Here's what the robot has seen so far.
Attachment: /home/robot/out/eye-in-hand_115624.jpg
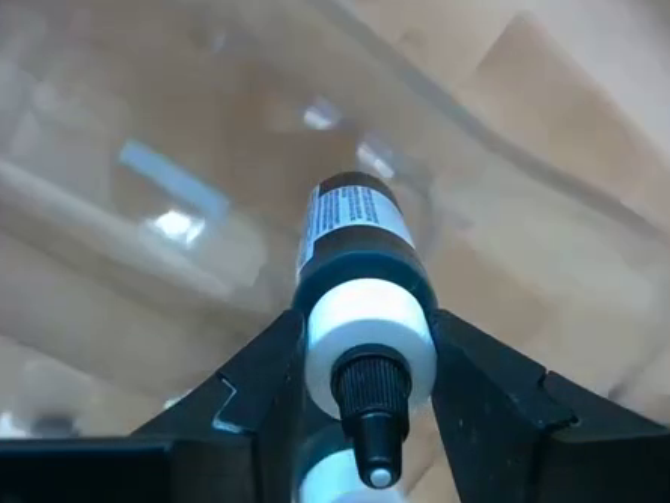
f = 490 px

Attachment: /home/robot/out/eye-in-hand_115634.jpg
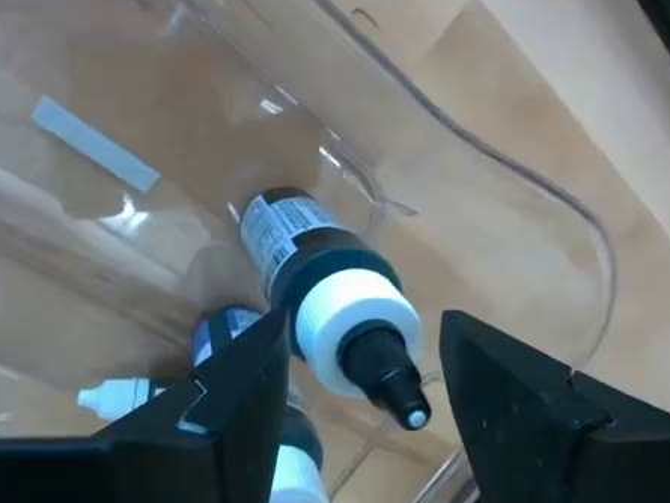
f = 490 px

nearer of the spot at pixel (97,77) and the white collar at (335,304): the white collar at (335,304)
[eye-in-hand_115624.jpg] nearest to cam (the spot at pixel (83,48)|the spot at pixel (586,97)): the spot at pixel (83,48)
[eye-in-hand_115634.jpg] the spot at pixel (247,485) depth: 73mm
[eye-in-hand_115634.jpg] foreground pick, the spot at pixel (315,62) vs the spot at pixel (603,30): the spot at pixel (315,62)
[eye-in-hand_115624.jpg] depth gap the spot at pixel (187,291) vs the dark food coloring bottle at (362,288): 108mm
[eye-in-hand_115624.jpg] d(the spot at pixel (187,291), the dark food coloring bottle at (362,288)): 127mm
